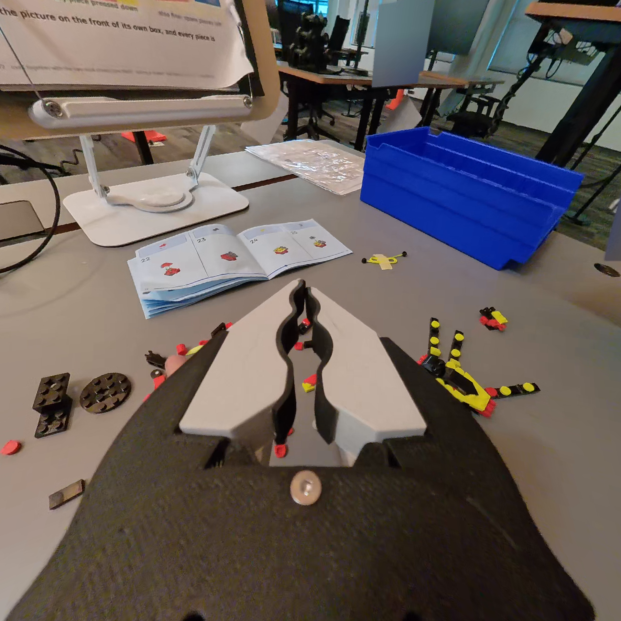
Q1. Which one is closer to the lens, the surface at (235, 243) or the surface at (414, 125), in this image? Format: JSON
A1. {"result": "surface at (235, 243)"}

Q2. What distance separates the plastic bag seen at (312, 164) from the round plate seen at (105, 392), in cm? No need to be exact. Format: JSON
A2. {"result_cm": 58}

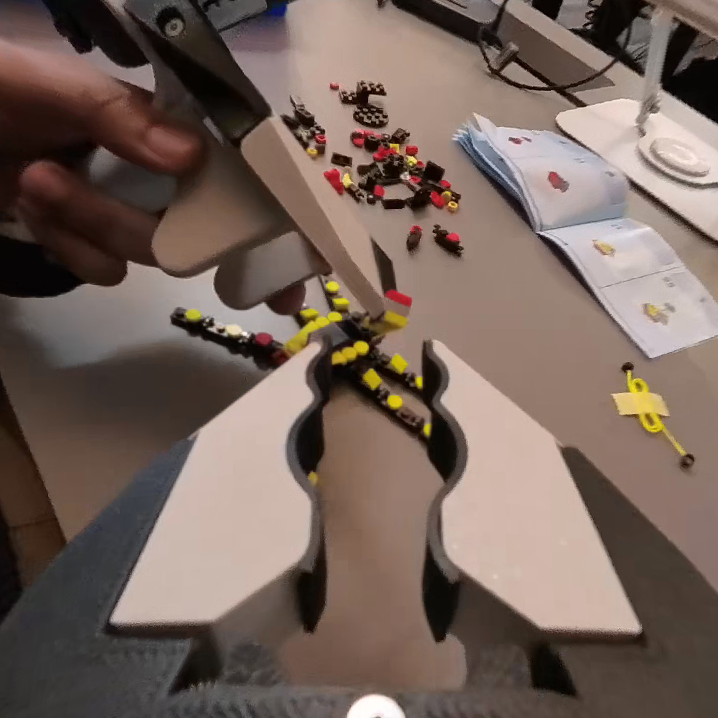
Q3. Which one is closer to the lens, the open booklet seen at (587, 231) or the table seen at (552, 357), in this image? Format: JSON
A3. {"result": "table"}

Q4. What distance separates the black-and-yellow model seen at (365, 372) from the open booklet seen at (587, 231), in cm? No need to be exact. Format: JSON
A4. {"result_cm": 25}

